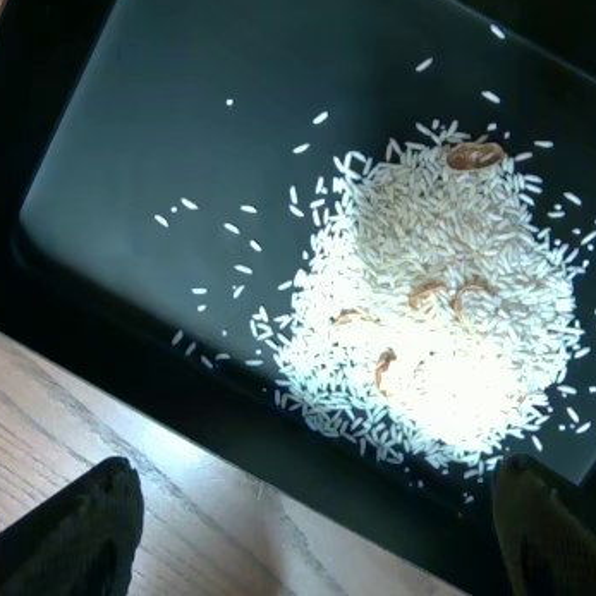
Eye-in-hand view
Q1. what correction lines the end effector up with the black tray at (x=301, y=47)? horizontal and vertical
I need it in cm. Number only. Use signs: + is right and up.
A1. [0, 6]

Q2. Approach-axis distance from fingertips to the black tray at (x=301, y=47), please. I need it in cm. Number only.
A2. 15

